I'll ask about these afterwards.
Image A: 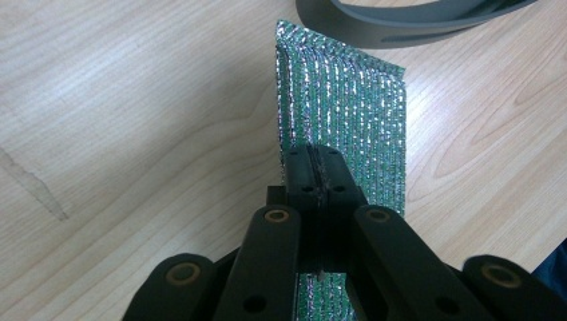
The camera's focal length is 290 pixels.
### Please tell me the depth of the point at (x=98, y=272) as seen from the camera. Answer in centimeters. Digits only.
16.9

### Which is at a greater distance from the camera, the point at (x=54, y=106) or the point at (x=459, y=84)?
point at (x=459, y=84)

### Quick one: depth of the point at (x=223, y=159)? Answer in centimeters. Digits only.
17.9

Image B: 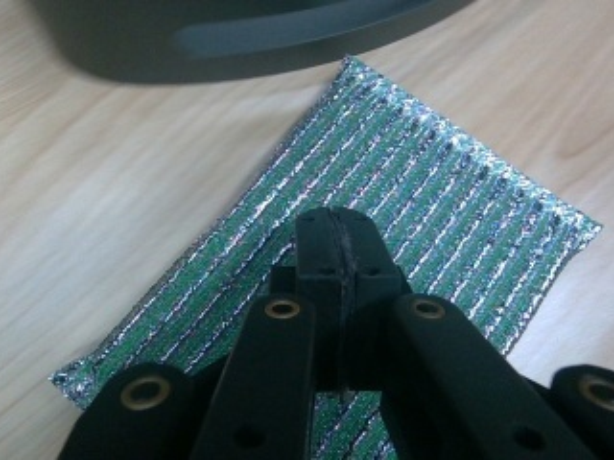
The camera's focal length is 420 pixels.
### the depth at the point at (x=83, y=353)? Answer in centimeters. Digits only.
11.2

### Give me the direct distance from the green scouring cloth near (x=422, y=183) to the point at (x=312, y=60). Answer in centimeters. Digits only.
5.9

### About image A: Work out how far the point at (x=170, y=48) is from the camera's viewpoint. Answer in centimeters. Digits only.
16.8

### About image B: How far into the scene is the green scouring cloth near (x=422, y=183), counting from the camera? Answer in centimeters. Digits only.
12.4

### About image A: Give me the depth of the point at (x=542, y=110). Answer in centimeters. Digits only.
22.8

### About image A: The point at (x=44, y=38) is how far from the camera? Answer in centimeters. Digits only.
15.5

